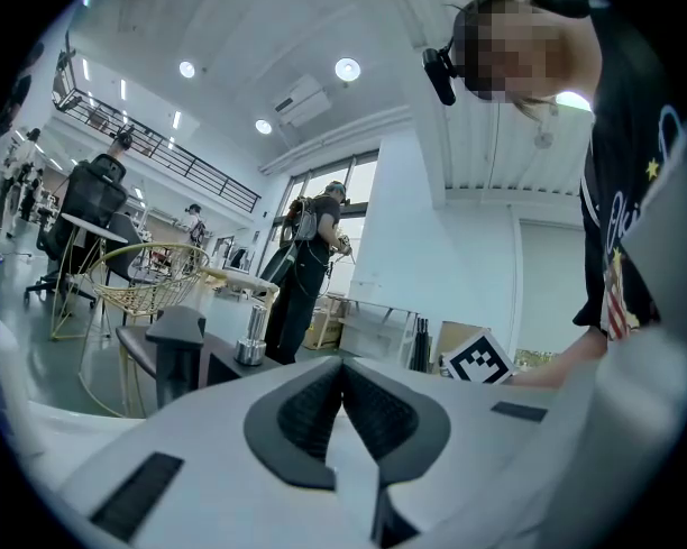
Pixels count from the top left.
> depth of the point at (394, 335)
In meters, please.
2.08
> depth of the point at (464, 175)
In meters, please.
1.81
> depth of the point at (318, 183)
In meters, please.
4.63
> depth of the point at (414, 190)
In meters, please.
2.57
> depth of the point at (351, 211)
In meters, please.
3.47
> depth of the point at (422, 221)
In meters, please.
2.39
